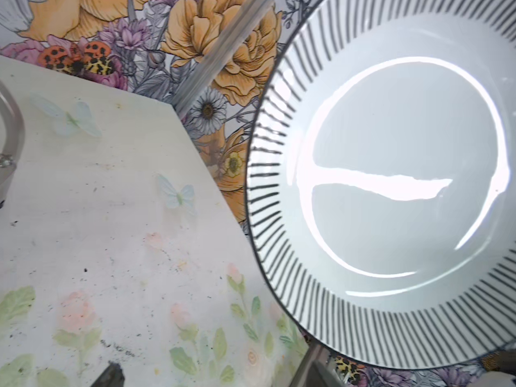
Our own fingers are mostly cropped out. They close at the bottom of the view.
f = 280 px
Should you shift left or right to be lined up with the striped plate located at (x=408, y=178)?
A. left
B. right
B
